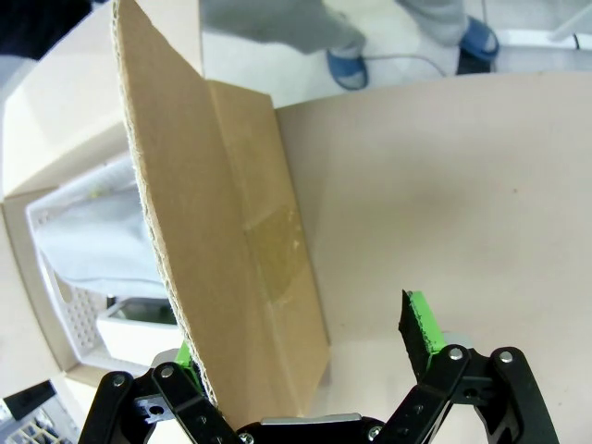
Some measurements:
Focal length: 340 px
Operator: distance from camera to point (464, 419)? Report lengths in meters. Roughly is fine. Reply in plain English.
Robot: Measured from the camera, point (464, 419) is 0.28 meters away.
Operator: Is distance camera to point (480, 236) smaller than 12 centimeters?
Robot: no
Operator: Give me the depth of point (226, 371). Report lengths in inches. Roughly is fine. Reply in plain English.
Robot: From the lens, point (226, 371) is about 5 inches away.
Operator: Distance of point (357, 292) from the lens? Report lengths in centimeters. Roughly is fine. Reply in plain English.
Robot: Along the camera's viewing axis, point (357, 292) is 29 centimeters out.
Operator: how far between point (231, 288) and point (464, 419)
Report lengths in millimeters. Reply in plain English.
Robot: The distance of point (231, 288) from point (464, 419) is about 300 millimeters.
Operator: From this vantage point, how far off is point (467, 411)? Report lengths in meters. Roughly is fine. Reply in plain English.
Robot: The camera is separated from point (467, 411) by 0.28 meters.
